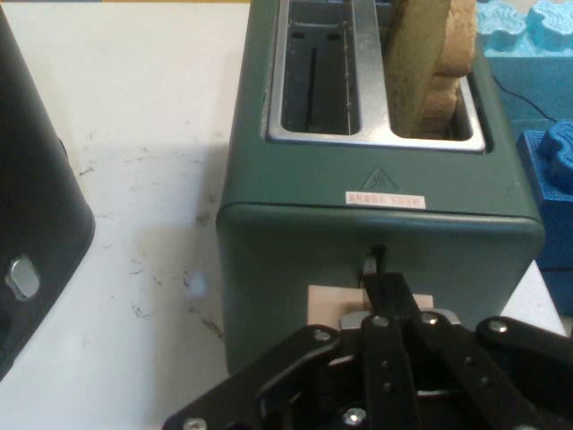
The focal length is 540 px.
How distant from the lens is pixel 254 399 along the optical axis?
0.366 feet

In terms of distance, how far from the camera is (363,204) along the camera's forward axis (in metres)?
0.20

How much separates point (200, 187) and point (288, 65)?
173 mm

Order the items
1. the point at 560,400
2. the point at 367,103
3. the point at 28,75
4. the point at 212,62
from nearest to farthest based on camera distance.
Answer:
the point at 560,400 → the point at 367,103 → the point at 28,75 → the point at 212,62

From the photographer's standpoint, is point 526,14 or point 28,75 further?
point 526,14

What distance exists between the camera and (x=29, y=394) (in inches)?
12.22

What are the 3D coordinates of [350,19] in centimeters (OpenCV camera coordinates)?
(3.4, -10.5, 29.2)

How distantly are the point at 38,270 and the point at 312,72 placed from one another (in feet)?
0.69

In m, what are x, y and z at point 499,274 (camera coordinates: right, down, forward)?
(0.085, 0.024, 0.219)

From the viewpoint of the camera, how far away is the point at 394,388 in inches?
4.26

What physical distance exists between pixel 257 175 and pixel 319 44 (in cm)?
15.9

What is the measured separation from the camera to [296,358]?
0.415 feet

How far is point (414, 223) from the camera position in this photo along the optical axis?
7.89 inches

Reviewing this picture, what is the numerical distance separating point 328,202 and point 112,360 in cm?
19.5

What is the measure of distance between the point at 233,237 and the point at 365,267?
0.175 feet

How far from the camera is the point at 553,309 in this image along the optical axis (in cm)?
36.0

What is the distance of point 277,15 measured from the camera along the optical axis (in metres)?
0.29

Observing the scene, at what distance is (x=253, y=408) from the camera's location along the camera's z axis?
0.356 ft

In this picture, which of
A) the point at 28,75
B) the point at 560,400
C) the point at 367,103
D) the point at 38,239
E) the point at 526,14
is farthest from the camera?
the point at 526,14

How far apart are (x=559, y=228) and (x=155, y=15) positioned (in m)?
0.62

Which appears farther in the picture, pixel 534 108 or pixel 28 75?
pixel 534 108

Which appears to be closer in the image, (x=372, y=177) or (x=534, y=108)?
(x=372, y=177)

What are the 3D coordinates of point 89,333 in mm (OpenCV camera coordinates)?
(-122, 74, 337)
